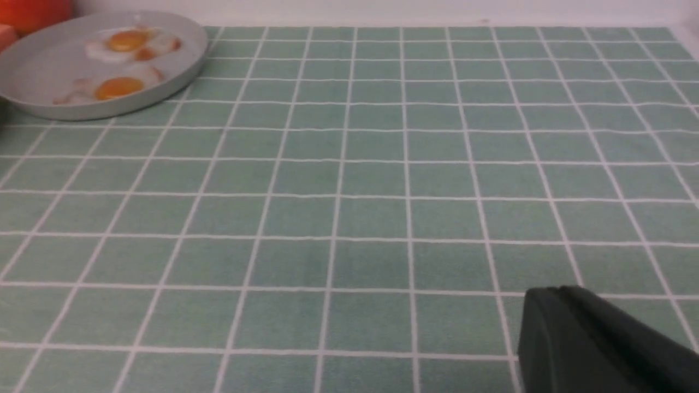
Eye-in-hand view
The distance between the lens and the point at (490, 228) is 32.3 centimeters.
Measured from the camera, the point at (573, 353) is 8.7 centimeters away.
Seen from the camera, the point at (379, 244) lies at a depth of 31.4 centimeters.
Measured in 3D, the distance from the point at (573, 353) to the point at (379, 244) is 22.8 centimeters.
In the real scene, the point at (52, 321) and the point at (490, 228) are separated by 26.4 centimeters, point to point.
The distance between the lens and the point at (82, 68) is 47.2 centimeters.
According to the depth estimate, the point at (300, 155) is 38.2 centimeters from the camera.
